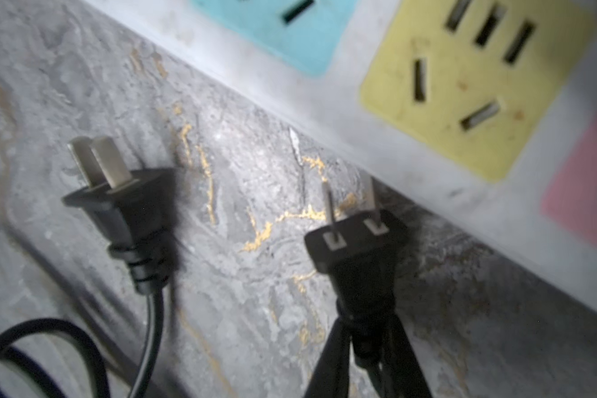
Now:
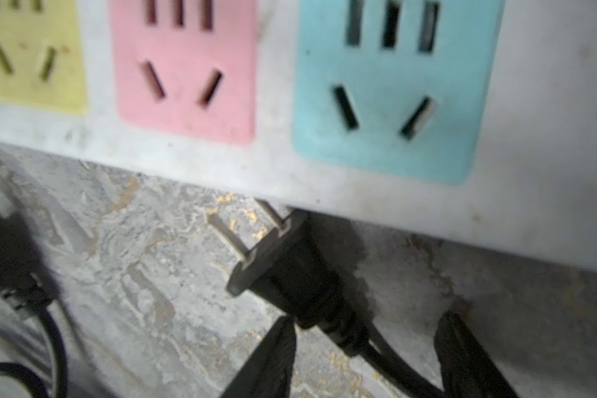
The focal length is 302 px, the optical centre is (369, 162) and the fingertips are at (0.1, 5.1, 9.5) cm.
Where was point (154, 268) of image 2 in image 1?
[322, 289]
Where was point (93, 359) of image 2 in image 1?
[181, 350]
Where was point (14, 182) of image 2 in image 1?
[188, 138]
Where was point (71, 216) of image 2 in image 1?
[247, 201]
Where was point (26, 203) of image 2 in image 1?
[190, 165]
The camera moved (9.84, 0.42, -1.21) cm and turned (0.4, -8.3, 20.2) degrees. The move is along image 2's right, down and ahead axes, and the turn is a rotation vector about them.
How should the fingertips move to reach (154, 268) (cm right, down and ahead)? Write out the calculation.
Same point in image 1: (322, 289)
Lens distortion: small
Corrected for the turn = (322, 289) rotated by (-0.4, 8.3, -20.2) degrees = (412, 292)
Parallax in x = 412 - 154 = 258 px
Pixels from centre = 412 - 369 = 43 px
Depth = (focal length × move right - pixels from centre × move ahead) / parallax = (302 × 9.84 - 43 × (-1.21)) / 258 = (2971.68 - (-52.03)) / 258 = 3023.71 / 258 = 11.7 cm
Right of the camera ≈ -8.3 cm
Down from the camera ≈ 3.8 cm
Offset = (right, down, depth) - fingertips = (-8.3, 3.8, 11.7) - (0.1, 5.1, 9.5) = (-8.4, -1.3, 2.2) cm
Between the fingers? no
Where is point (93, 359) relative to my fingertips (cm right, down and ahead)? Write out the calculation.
Same point in image 1: (181, 350)
Lens distortion: small
Corrected for the turn = (181, 350) rotated by (-0.4, 8.3, -20.2) degrees = (306, 385)
Parallax in x = 306 - 93 = 213 px
Pixels from centre = 306 - 369 = -63 px
Depth = (focal length × move right - pixels from centre × move ahead) / parallax = (302 × 9.84 - (-63) × (-1.21)) / 213 = (2971.68 - 76.23) / 213 = 2895.45 / 213 = 13.6 cm
Right of the camera ≈ -12.5 cm
Down from the camera ≈ 8.3 cm
Offset = (right, down, depth) - fingertips = (-12.5, 8.3, 13.6) - (0.1, 5.1, 9.5) = (-12.6, 3.2, 4.1) cm
Between the fingers? no
